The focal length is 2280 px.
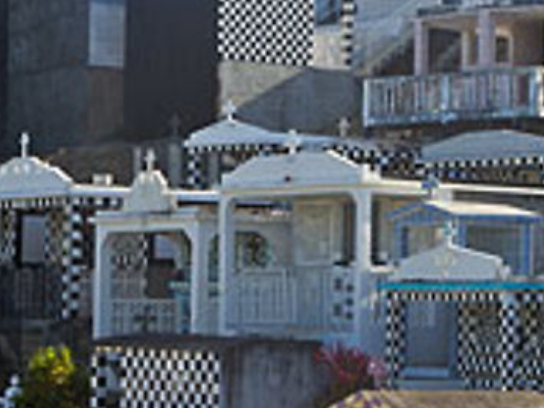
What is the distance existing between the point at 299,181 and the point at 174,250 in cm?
697

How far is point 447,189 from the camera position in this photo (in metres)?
32.4

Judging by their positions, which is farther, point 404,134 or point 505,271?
point 404,134

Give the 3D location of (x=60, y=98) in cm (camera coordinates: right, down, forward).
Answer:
(-452, -227, 4908)

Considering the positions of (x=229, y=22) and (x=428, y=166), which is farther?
(x=229, y=22)

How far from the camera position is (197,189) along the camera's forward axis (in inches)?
1603

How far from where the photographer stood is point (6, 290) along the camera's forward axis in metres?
39.2

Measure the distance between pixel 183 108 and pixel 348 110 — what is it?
3.34 meters

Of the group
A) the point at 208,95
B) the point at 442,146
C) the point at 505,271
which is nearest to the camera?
the point at 505,271

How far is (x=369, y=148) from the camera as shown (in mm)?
38709

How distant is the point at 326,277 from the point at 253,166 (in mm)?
2126

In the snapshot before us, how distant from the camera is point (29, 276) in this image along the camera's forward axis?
38800 mm

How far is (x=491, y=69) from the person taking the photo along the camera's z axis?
129 ft

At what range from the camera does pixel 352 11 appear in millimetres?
48653

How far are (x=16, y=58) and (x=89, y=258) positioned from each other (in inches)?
536

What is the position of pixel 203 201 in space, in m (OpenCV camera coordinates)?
(-1.06, -0.04, 35.55)

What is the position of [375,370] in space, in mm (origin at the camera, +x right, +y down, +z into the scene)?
(1391, 2241, 30639)

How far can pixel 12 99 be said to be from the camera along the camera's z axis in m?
50.5

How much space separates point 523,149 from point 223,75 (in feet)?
38.2

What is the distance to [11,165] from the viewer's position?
39.3 metres

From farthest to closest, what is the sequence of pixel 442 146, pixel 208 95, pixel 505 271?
pixel 208 95, pixel 442 146, pixel 505 271

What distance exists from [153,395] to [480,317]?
4.73 metres
